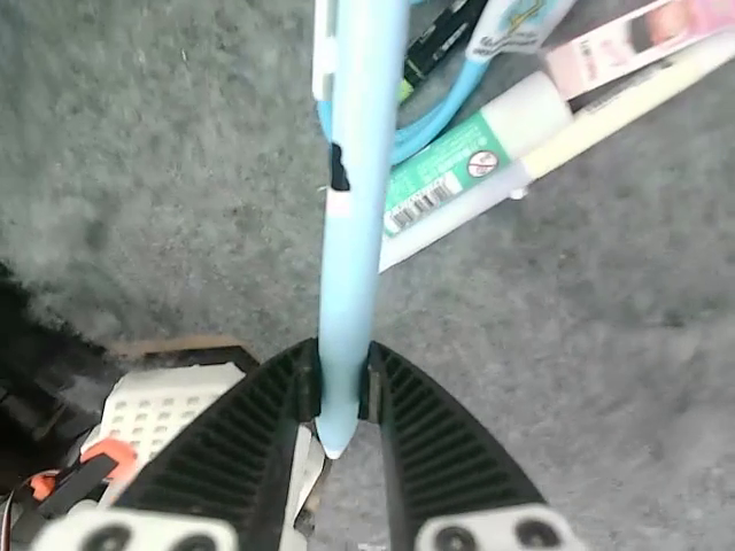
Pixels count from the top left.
**Question:** Measure how far the surface at (269, 47) and the pen located at (355, 195) are from each other. [m]
**Answer:** 0.092 m.

**Question:** How far from the camera would you say the pen located at (355, 195) is? [m]
**Answer:** 0.104 m.

**Question:** Where along the depth axis is the surface at (535, 52), counting from the camera? [m]
**Answer:** 0.165 m.

